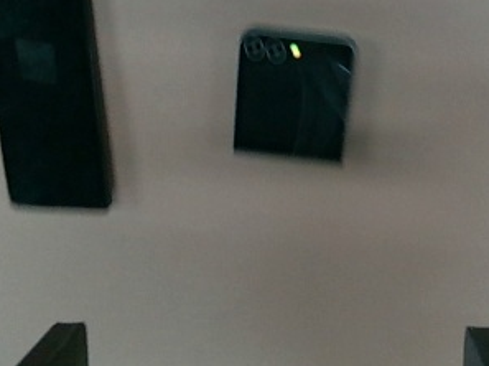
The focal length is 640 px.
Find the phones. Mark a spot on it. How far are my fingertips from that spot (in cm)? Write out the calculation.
Where the fingertips would meet: at (277, 341), depth ≈ 16.4 cm
Phones: at (293, 98), depth ≈ 39.5 cm
Ahead = object depth − fingertip depth = 39.5 − 16.4 = 23.1 cm
Right of the fingertips ≈ -0.5 cm
Down from the fingertips ≈ -6.3 cm
Straight-line distance = √(ahead² + right² + down²) = √(23.1² + (-0.5)² + (-6.3)²) = 23.9 cm
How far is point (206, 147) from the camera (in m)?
0.425
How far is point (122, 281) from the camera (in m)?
0.466
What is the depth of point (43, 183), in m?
0.433
